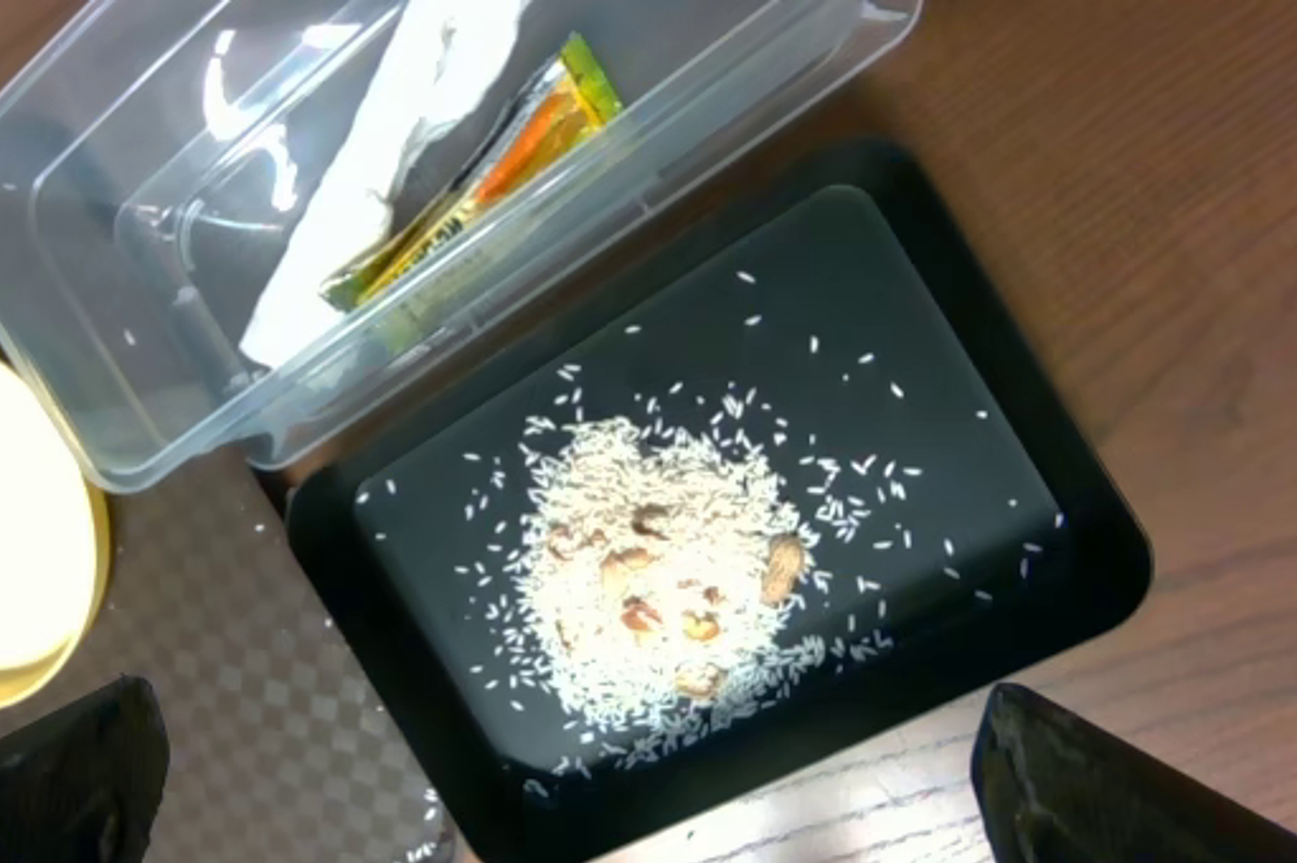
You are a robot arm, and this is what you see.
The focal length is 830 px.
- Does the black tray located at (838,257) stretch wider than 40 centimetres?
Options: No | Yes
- No
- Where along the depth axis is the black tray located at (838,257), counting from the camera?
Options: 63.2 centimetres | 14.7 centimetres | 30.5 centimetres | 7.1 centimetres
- 30.5 centimetres
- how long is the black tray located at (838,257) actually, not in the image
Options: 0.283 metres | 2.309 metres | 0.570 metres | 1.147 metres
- 0.283 metres
